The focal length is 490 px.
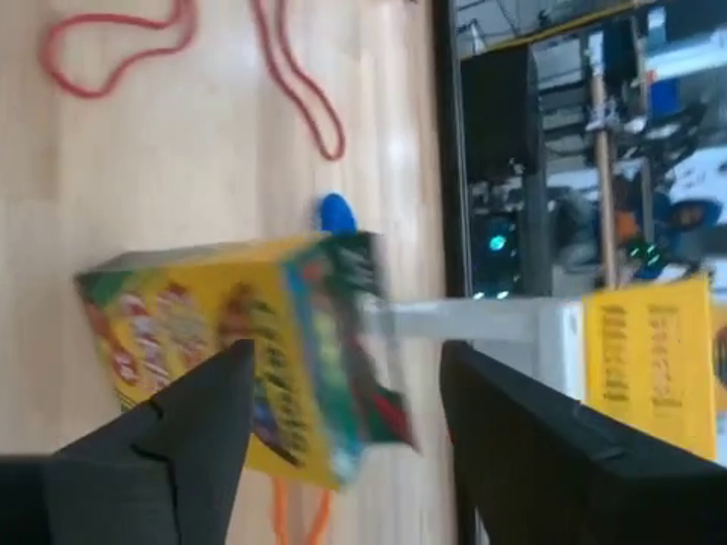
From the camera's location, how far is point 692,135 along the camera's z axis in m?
2.883

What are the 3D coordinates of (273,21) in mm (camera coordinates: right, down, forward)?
(-52, -145, 279)

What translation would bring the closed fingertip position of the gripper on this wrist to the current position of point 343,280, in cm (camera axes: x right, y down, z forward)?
(-0.5, -1.7, 2.8)

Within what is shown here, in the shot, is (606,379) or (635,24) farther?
(635,24)

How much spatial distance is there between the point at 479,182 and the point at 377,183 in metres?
2.293

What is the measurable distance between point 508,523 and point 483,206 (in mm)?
2623

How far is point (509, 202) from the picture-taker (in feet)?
8.457

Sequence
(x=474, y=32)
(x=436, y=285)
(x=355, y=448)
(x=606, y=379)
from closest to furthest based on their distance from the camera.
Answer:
(x=355, y=448) < (x=606, y=379) < (x=436, y=285) < (x=474, y=32)

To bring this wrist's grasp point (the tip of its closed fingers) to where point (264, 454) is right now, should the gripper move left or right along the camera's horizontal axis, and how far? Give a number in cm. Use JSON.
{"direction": "left", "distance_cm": 3.0}

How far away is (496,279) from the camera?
252.5cm

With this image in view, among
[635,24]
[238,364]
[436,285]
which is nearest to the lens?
[238,364]

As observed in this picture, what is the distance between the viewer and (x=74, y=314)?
0.550 ft

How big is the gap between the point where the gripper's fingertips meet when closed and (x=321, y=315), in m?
0.028

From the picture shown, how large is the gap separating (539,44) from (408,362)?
9.391ft

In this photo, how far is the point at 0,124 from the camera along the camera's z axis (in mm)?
149

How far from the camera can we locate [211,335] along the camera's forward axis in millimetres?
145

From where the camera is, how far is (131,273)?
0.503 ft

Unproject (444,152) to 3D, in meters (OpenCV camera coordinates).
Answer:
(0.080, -0.121, 0.502)

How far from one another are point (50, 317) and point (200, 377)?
11.4 centimetres

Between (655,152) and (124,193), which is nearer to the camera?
(124,193)

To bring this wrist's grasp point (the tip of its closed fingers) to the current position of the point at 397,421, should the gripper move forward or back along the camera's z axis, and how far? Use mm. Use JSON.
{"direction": "forward", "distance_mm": 43}

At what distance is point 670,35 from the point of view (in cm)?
266.4

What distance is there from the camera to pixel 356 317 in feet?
0.466

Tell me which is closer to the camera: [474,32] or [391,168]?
[391,168]

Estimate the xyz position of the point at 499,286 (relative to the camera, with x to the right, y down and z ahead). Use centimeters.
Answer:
(66.5, 7.1, 251.9)

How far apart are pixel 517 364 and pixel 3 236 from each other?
0.233 metres

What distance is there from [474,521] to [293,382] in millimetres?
427
